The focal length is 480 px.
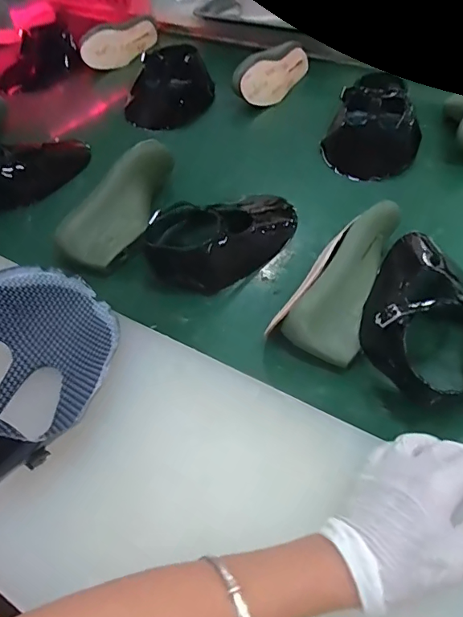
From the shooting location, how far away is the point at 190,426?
0.44m

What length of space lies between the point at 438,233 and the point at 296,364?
293 millimetres

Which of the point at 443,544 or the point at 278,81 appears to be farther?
the point at 278,81

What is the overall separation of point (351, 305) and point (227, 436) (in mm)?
193

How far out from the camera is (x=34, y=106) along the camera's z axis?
105.8cm

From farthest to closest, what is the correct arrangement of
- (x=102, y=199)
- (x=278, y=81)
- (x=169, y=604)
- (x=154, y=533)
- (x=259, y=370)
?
(x=278, y=81), (x=102, y=199), (x=259, y=370), (x=154, y=533), (x=169, y=604)

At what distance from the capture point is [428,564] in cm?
27.8

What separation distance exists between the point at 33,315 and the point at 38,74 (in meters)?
0.80

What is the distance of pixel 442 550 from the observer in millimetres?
282

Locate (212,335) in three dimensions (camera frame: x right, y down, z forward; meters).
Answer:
(-0.022, 0.031, 0.548)

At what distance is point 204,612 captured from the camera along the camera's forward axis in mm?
261

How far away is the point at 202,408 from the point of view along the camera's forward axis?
43.8 cm

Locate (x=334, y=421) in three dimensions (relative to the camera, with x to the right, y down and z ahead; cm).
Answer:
(9.4, 10.3, 43.3)

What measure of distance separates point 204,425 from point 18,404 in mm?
174

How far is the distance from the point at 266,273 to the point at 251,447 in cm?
24.4

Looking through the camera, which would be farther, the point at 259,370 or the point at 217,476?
the point at 259,370

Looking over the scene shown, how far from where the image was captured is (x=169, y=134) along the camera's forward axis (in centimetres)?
87.1

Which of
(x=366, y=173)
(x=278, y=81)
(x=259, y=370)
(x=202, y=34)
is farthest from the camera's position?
(x=202, y=34)

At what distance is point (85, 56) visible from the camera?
0.98 m

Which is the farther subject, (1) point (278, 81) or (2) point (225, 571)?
(1) point (278, 81)

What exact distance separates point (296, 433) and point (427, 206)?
1.366 ft

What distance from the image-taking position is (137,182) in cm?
63.7

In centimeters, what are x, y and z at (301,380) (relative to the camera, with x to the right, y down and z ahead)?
(7.4, 7.6, 50.6)
